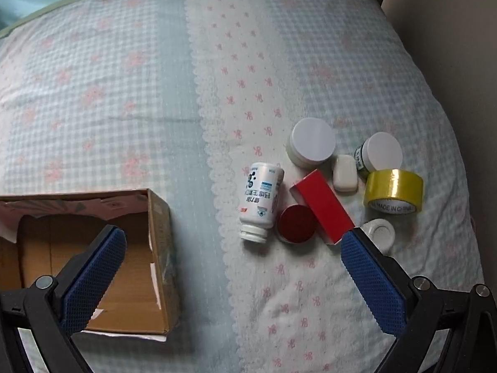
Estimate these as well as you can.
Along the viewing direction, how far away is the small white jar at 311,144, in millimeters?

about 358 millimeters

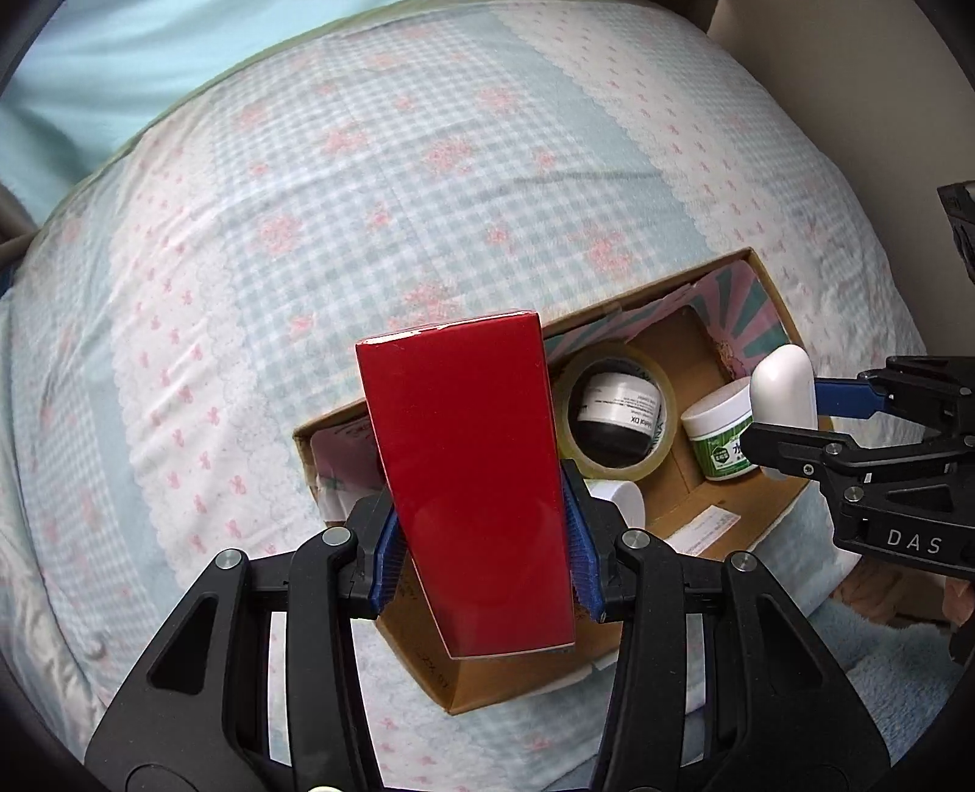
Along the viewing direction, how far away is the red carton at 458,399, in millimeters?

about 83 millimeters

